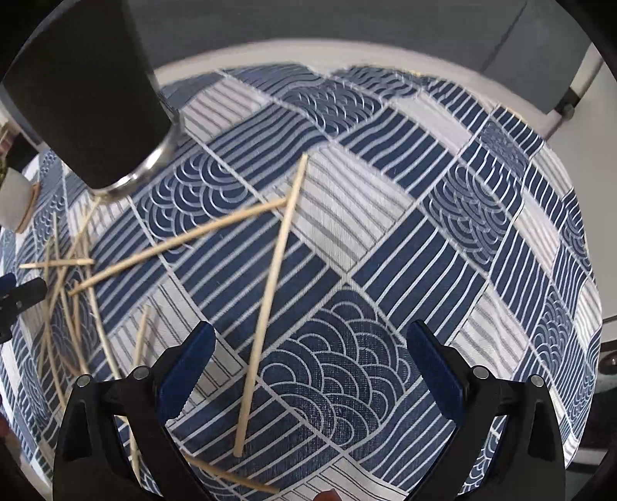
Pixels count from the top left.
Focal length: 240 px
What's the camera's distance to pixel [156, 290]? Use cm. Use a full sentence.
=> The depth of pixel [156, 290] is 13 cm.
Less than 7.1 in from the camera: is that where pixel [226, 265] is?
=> Yes
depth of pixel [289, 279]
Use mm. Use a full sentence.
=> Looking through the camera, pixel [289, 279] is about 130 mm away.
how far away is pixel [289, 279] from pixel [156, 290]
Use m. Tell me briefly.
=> Straight-line distance, pixel [156, 290] to pixel [289, 279]: 0.08 m.
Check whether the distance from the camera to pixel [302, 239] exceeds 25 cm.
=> No
